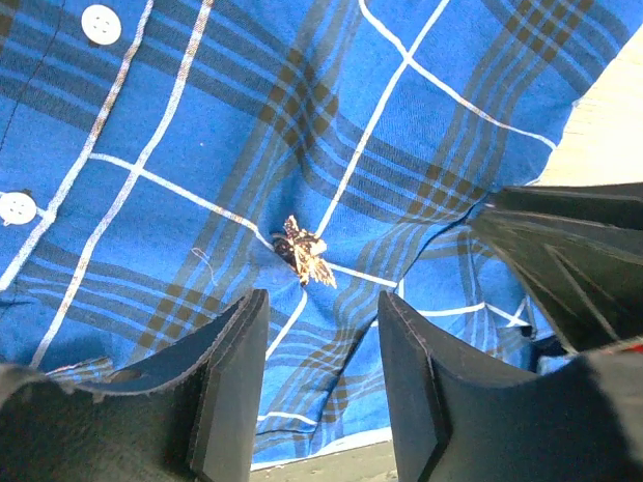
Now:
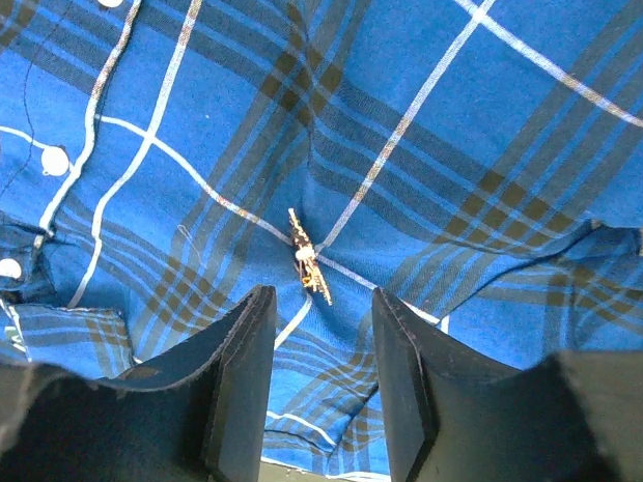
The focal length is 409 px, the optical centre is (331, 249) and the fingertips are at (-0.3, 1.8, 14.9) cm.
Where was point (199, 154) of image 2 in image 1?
[197, 180]
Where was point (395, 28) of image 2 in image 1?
[359, 66]
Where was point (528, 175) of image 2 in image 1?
[455, 165]
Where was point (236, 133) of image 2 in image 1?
[241, 156]
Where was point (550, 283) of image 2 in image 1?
[458, 239]
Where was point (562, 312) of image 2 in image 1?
[468, 258]
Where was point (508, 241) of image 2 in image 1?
[447, 211]
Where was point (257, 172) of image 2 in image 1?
[261, 188]
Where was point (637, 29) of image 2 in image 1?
[491, 69]
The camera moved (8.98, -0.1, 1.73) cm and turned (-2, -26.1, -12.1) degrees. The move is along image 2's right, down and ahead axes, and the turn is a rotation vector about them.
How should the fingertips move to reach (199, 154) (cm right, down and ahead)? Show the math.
In image 1: (197, 180)
Lens distortion: small
Corrected for the turn = (197, 180) rotated by (2, 26.1, 12.1) degrees = (405, 161)
Parallax in x = 405 − 199 = 206 px
Pixels from centre = 405 − 331 = 74 px
Depth = (focal length × move right − pixels from centre × move ahead) ÷ parallax = (409 × 8.98 − 74 × 1.73) ÷ 206 = (3672.82 − 128.02) ÷ 206 = 3544.8 ÷ 206 = 17.2 cm
Right of the camera = (x − centre x) × depth ÷ focal length = (199 − 331) × 17.2 ÷ 409 = -5.6 cm
Down from the camera = (y − centre y) × depth ÷ focal length = (154 − 249) × 17.2 ÷ 409 = -4.0 cm
From the fingertips = (right, down, depth) − fingertips = (-5.6, -4.0, 17.2) − (-0.3, 1.8, 14.9) = (-5.3, -5.8, 2.3) cm
Between the fingers? no
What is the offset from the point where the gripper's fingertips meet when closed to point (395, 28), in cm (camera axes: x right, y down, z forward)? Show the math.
In image 1: (359, 66)
Lens distortion: small
Corrected for the turn = (359, 66) rotated by (2, 26.1, 12.1) degrees = (620, 48)
Parallax in x = 620 − 395 = 225 px
Pixels from centre = 620 − 331 = 289 px
Depth = (focal length × move right − pixels from centre × move ahead) ÷ parallax = (409 × 8.98 − 289 × 1.73) ÷ 225 = (3672.82 − 499.97) ÷ 225 = 3172.85 ÷ 225 = 14.1 cm
Right of the camera = (x − centre x) × depth ÷ focal length = (395 − 331) × 14.1 ÷ 409 = 2.2 cm
Down from the camera = (y − centre y) × depth ÷ focal length = (28 − 249) × 14.1 ÷ 409 = -7.6 cm
From the fingertips = (right, down, depth) − fingertips = (2.2, -7.6, 14.1) − (-0.3, 1.8, 14.9) = (2.5, -9.4, -0.8) cm
Between the fingers? no
